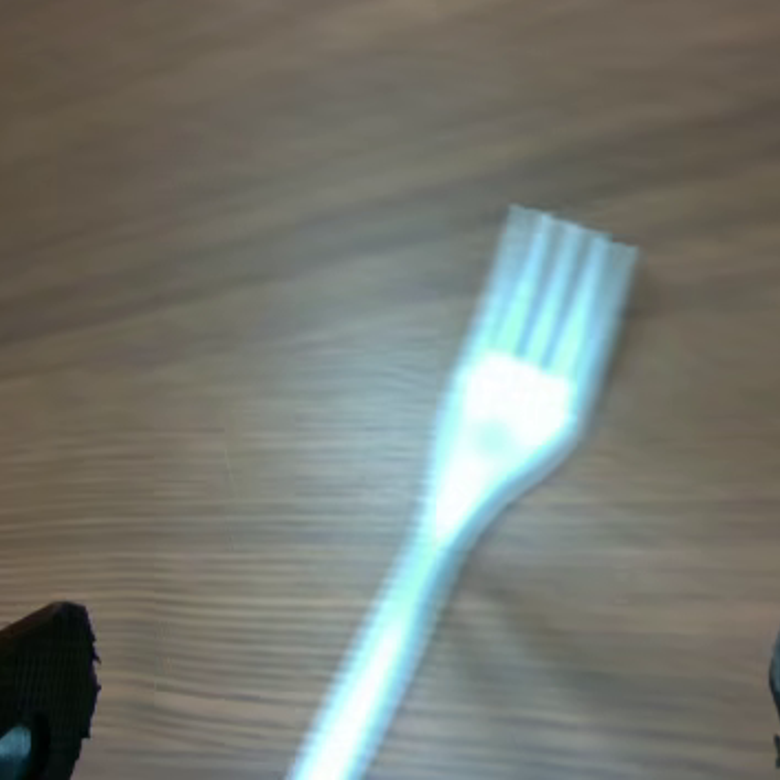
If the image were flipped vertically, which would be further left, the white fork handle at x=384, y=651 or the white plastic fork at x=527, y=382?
The white fork handle
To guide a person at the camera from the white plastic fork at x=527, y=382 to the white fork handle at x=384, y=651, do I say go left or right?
Left
